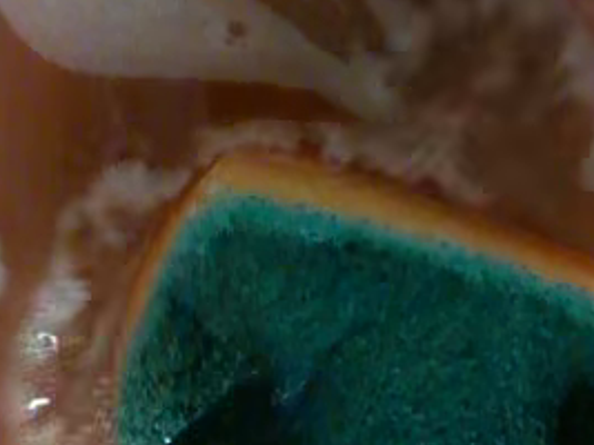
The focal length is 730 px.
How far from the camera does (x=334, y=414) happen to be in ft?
0.30

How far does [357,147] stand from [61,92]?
0.04 metres

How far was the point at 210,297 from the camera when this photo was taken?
0.09 meters

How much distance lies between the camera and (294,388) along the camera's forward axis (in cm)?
9.3

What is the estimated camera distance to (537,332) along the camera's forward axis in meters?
0.09

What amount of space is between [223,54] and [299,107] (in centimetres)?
1.2

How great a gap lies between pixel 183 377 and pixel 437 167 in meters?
0.04

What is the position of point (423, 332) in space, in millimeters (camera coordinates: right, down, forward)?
(16, 13, 89)

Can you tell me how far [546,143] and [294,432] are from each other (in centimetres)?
5.0

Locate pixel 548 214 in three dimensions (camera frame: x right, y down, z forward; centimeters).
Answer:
(3.5, -0.1, 9.6)

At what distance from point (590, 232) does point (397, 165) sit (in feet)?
0.10

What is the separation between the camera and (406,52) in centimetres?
9.3

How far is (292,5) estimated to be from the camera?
0.09 meters

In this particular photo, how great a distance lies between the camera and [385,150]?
3.74 inches

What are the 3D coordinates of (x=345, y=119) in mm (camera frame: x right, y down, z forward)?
(7, -14, 94)

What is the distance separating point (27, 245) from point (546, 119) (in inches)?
2.72

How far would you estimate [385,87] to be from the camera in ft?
0.31

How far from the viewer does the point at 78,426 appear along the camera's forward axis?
10.2 cm
